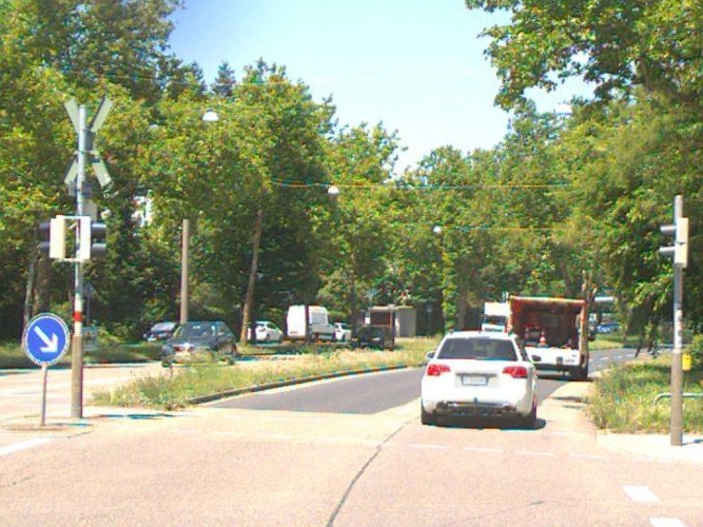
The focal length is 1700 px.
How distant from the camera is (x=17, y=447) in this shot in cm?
1946

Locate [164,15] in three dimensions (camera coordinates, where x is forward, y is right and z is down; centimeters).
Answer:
(7195, -777, -989)

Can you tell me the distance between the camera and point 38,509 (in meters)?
13.5

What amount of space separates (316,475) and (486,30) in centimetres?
2120

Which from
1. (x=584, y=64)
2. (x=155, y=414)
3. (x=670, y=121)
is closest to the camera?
(x=155, y=414)

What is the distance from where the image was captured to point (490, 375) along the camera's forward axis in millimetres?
25149

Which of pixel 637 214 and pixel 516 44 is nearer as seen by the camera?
pixel 516 44

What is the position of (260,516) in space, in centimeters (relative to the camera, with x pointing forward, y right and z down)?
(1329, -70, 188)

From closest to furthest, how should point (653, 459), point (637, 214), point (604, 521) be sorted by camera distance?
point (604, 521)
point (653, 459)
point (637, 214)

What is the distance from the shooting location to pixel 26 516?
12.9 meters

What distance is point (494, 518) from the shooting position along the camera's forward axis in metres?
13.6

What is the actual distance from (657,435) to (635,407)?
245 cm

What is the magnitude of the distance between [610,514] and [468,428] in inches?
445

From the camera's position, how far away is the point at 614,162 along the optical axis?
159ft

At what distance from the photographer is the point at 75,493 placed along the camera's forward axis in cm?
1466

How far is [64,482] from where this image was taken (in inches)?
618

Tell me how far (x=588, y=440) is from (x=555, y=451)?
2179 mm

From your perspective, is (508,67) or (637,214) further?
(637,214)

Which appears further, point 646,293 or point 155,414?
point 646,293

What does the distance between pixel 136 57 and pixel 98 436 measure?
4992 cm

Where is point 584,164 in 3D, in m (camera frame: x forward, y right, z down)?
(50.73, 6.99, -2.81)

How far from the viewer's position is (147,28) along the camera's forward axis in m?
70.8

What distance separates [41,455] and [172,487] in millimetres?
3273
